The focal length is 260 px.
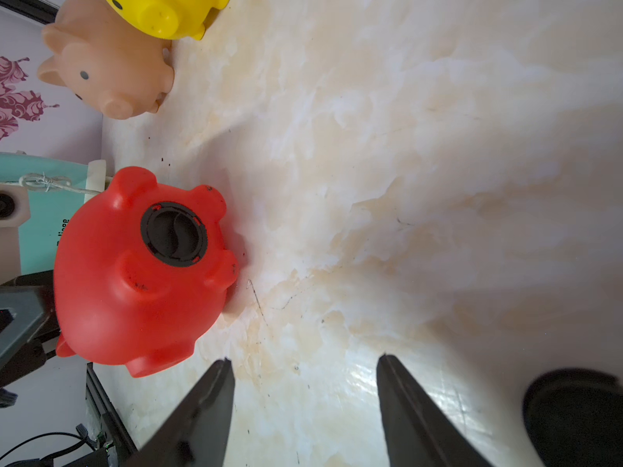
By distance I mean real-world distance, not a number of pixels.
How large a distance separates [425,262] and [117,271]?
0.157 metres

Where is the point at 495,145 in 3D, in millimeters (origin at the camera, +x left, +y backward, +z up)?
(-69, -100, 31)

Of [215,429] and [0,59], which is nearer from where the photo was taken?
[215,429]

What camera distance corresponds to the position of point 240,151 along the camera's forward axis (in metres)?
0.211

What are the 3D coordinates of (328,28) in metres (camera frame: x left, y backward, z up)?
(-0.010, -0.153, 0.114)

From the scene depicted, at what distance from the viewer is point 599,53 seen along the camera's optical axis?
8.2 centimetres

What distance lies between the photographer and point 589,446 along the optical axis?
0.263ft

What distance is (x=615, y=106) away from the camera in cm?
8.0

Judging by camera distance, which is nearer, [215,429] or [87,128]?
[215,429]

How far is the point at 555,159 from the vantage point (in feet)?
0.292

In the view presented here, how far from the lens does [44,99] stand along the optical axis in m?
0.547

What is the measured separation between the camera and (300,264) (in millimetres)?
164

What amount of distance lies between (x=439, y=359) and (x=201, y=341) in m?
0.213

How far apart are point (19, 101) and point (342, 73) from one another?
0.749 meters

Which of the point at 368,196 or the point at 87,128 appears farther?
the point at 87,128

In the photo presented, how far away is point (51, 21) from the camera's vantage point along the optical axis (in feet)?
1.773

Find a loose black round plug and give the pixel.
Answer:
[596,416]

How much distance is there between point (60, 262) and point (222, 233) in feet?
0.343
